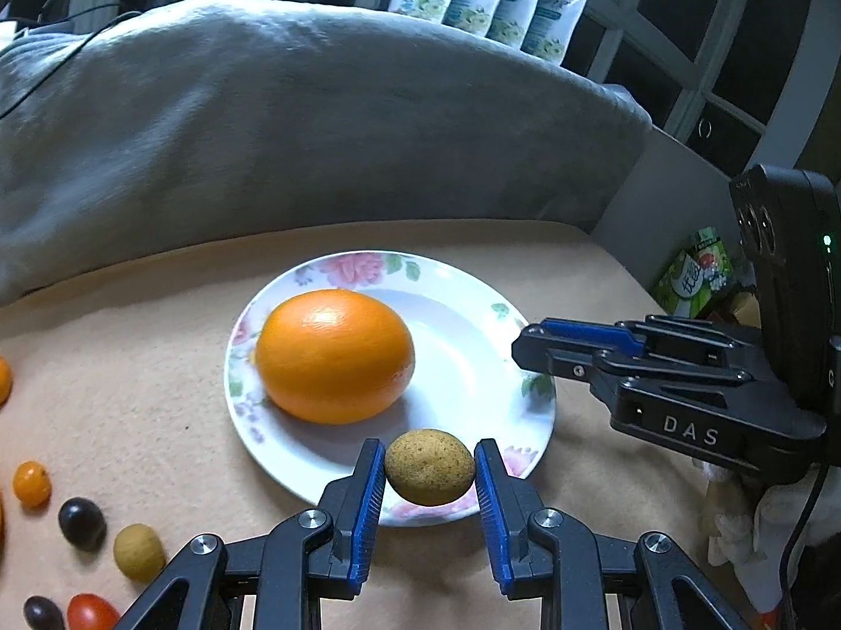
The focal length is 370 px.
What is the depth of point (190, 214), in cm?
19.2
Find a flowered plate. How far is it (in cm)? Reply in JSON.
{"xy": [468, 390], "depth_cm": 21.5}
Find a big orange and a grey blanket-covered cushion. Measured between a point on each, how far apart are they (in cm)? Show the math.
Big orange: at (333, 353), depth ~ 14.5 cm
Grey blanket-covered cushion: at (220, 114), depth ~ 15.6 cm
Gap in the image plane ~ 16.6 cm
Depth gap = 15.6 - 14.5 = 1.1 cm
Distance = sqrt(gap in the image plane**2 + depth gap**2) = sqrt(16.6**2 + 1.1**2) = 16.6 cm
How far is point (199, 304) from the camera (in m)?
0.210
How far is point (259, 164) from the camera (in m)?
0.196
